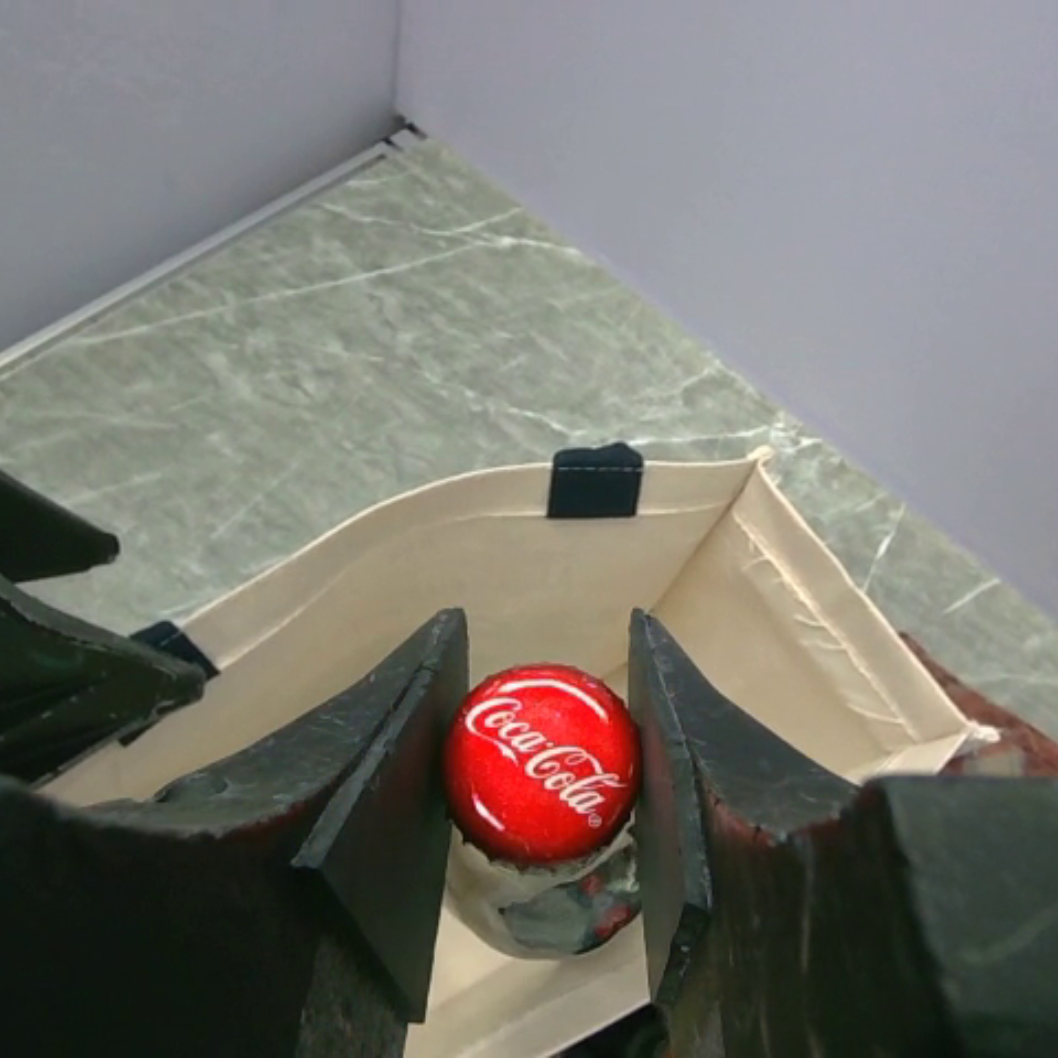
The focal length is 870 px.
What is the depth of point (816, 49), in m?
0.533
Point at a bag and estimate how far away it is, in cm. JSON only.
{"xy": [715, 552], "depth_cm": 40.9}
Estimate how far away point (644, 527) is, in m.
0.377
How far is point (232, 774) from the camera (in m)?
0.079
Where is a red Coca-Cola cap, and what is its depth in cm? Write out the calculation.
Pixel: (543, 739)
Opposite edges: (541, 664), (541, 862)
Span in pixels = 862 - 664 = 198 px
Real span: about 2.6 cm
Depth = focal length * real span / span in pixels = 870 * 2.6 / 198 = 11.4 cm
